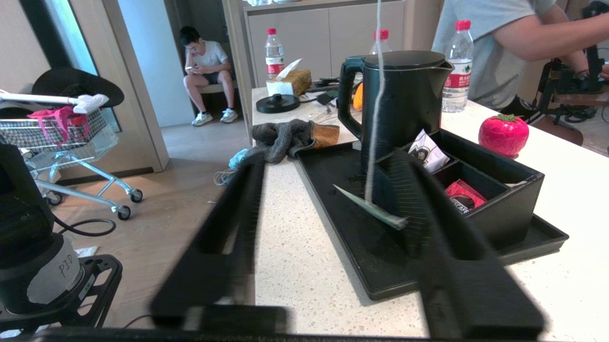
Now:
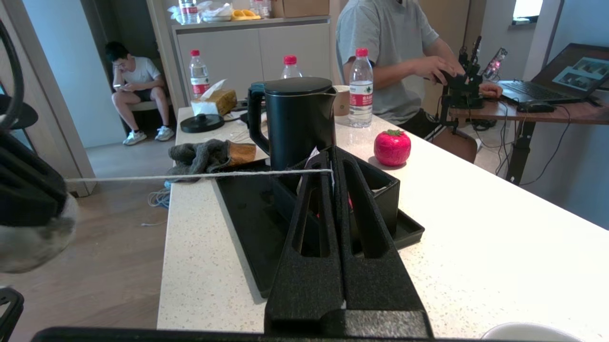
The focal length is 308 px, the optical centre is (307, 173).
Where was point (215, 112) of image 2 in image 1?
[290, 92]
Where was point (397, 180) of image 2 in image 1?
[541, 174]
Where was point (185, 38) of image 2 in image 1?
[255, 19]
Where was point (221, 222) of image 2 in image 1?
[311, 207]
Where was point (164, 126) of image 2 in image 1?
[229, 109]
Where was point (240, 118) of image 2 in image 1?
[316, 99]
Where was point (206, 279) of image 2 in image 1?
[303, 270]
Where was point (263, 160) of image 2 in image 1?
[350, 144]
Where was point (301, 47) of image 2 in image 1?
[373, 27]
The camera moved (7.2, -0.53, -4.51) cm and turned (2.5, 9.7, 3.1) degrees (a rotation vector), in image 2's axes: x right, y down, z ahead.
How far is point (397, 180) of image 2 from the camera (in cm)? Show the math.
Match in image 1: (541, 174)
Lens distortion: small
With the camera's turn undone = (541, 174) rotated by (-2.5, -9.7, -3.1) degrees = (468, 177)
Parallax in x = 468 − 397 = 71 px
Pixels from centre = 468 − 307 = 161 px
Depth = (focal length × move right − pixels from centre × move ahead) ÷ parallax = (308 × 7.2 − 161 × (-4.51)) ÷ 71 = (2217.6 − (-726.11)) ÷ 71 = 2943.71 ÷ 71 = 41.5 cm
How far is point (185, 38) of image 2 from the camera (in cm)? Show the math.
Match in image 1: (255, 19)
Lens distortion: small
With the camera's turn undone = (255, 19) rotated by (-2.5, -9.7, -3.1) degrees = (193, 33)
Parallax in x = 193 − 185 = 8 px, too small to triangulate
Estimated depth ≈ 193.0 cm
